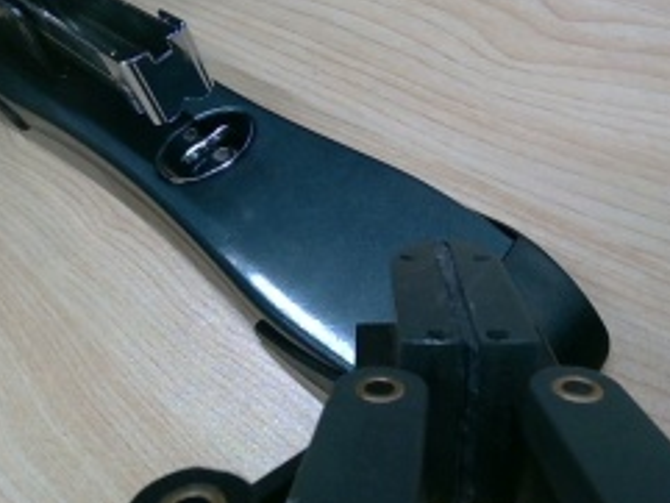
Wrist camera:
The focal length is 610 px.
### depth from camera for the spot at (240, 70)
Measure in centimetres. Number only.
20.8

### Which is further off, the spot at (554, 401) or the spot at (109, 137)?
spot at (109, 137)

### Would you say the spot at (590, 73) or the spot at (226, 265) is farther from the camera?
spot at (590, 73)

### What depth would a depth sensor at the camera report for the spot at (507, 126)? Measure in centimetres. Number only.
16.4

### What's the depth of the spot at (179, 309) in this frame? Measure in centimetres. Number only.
15.1

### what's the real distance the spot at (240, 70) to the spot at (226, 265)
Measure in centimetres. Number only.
9.5

